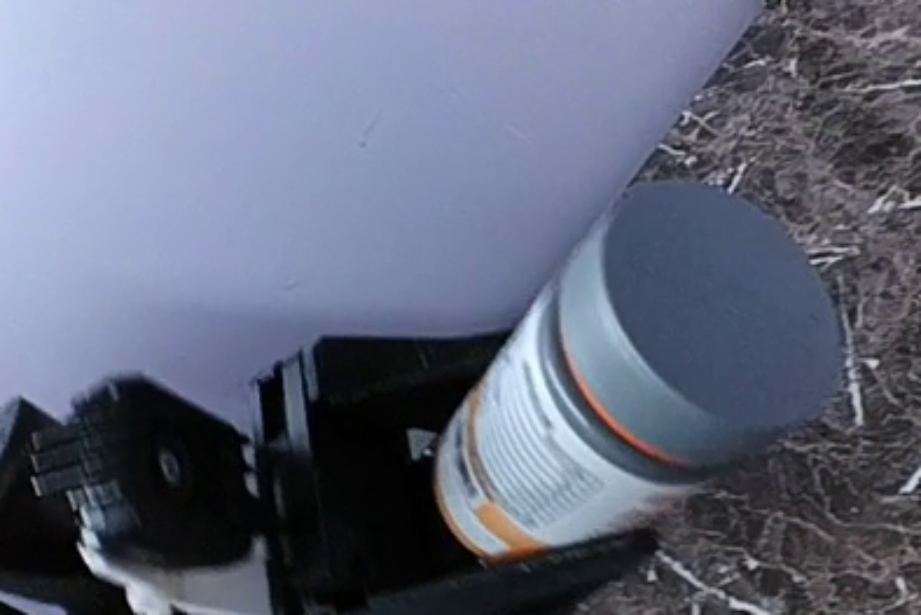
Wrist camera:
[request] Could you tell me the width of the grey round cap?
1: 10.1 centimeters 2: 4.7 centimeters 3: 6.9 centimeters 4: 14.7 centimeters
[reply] 2
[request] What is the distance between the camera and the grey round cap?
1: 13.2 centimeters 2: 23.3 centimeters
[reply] 1
